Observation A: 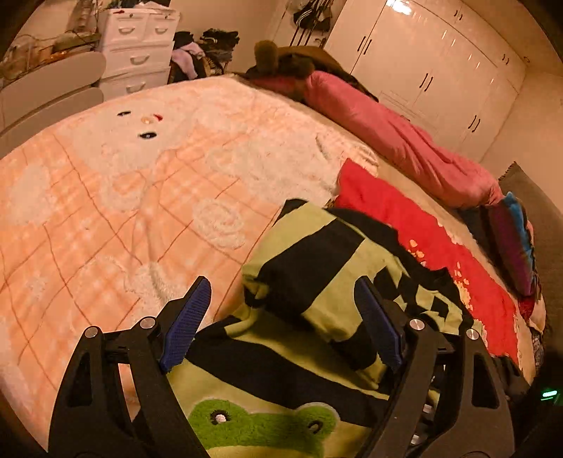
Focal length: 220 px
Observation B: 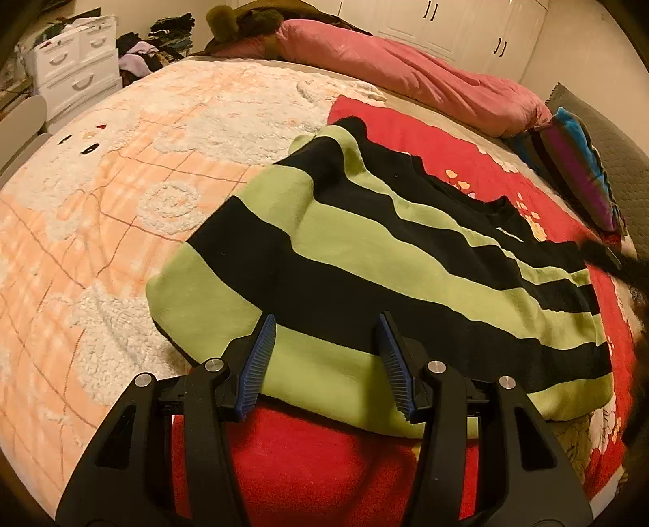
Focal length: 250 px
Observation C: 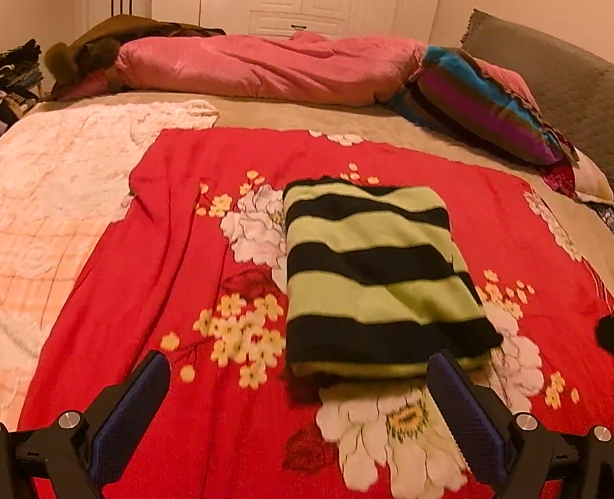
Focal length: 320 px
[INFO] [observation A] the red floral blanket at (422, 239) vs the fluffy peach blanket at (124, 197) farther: The red floral blanket.
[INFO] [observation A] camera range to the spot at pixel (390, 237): 12.1 inches.
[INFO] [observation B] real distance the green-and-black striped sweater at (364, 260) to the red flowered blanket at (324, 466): 4.6 inches.
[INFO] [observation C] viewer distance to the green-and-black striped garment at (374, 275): 11.7 inches.
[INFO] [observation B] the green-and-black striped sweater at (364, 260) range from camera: 5.7 inches.
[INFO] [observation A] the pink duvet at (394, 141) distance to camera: 26.0 inches.
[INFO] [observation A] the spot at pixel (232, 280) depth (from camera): 8.0 inches.
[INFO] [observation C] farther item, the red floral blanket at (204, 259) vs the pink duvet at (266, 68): The pink duvet.
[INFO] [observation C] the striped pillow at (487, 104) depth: 27.7 inches.
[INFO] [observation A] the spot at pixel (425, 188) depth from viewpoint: 26.5 inches.
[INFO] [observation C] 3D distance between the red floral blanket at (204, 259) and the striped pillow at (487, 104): 32.2 inches.
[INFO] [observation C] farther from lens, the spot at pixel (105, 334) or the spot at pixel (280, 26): The spot at pixel (280, 26).
